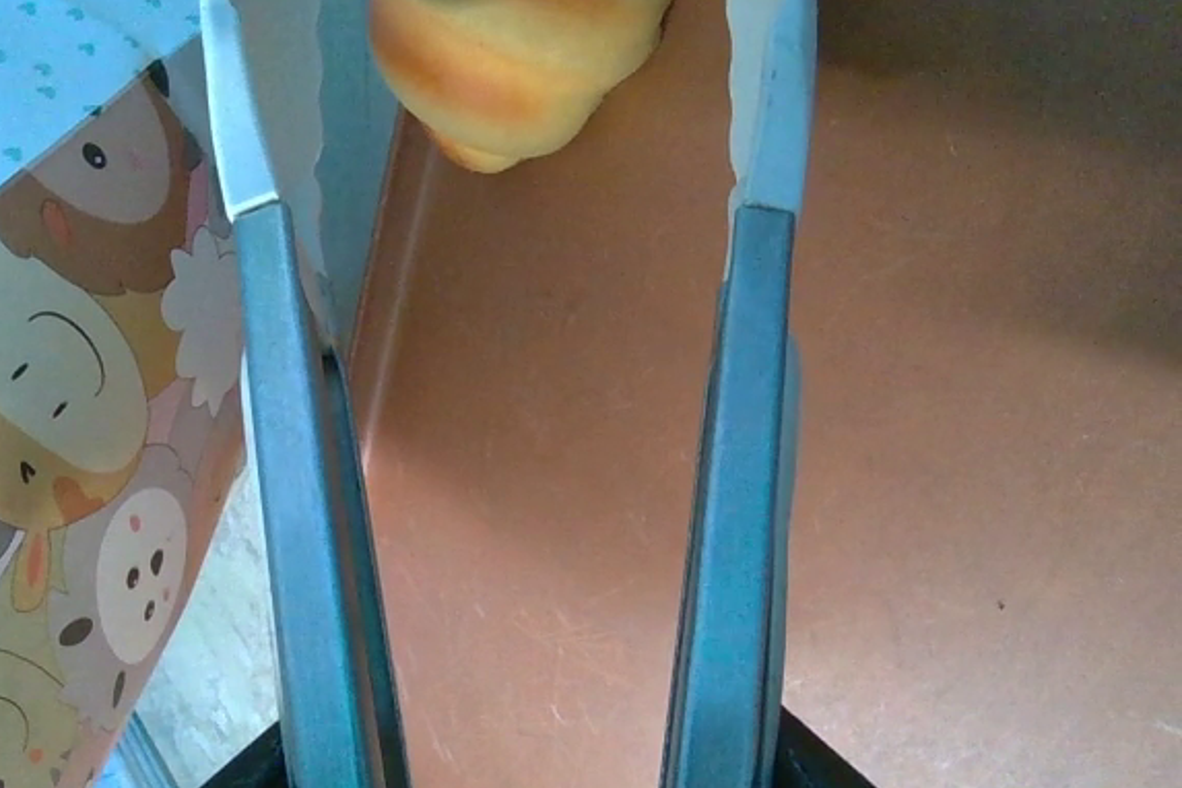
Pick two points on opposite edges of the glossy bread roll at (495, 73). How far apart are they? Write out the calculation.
Actual size ≈ 4.9 cm
Opposite edges: (382, 73), (632, 73)
Size in pixels = 632 − 382 = 250 px
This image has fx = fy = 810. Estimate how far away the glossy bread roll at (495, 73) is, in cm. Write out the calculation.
Distance = focal length × actual size / size in pixels = 810 × 4.9 / 250 = 15.9 cm
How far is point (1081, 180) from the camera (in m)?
0.111
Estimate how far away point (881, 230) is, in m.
0.133
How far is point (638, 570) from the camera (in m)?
0.190
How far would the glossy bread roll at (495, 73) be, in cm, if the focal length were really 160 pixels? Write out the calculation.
Distance = focal length × actual size / size in pixels = 160 × 4.9 / 250 = 3.1 cm
